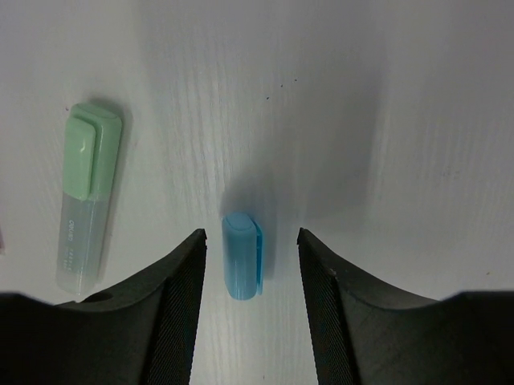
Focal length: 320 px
<question>With image rows numbered from the top starting at zero, is the row number of the small pale green cap @ (93, 128) smaller than that of the light blue pen cap @ (243, 245)?</question>
<answer>yes</answer>
<question>If I want to set a napkin beside the small pale green cap @ (93, 128) on the side away from the light blue pen cap @ (243, 245), which side of the small pale green cap @ (93, 128) is that in the image, right or left?</question>
<answer>left</answer>
<question>With 12 o'clock as straight ahead, which is closer to the direction of the small pale green cap @ (93, 128) for a viewer at the camera looking where it looks: 3 o'clock or 9 o'clock?</question>
<answer>9 o'clock</answer>
